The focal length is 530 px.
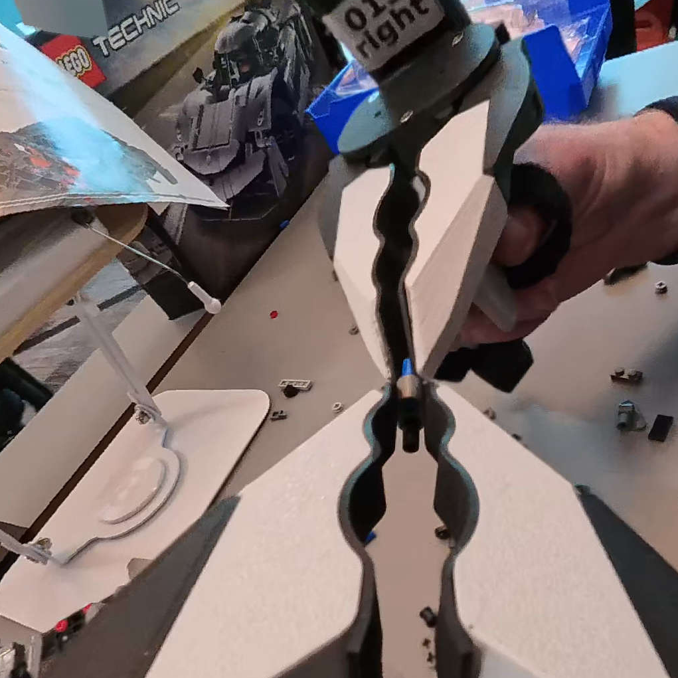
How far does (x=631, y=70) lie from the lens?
621 mm

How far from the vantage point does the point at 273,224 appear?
2.402ft

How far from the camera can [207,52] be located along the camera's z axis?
2.195 feet

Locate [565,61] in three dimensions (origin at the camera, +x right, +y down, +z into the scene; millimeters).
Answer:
(209, -239, 516)

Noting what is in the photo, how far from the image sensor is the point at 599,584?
6.7cm

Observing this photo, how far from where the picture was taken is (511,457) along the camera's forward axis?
0.321 ft

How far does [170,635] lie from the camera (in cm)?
6.7

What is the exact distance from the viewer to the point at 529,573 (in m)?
0.070

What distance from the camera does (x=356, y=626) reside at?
6.5 cm

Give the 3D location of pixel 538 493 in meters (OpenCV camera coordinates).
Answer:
(0.036, 0.028, 0.087)

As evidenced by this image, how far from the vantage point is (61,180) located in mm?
365

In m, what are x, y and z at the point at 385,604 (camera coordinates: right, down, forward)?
(0.025, 0.143, 0.261)
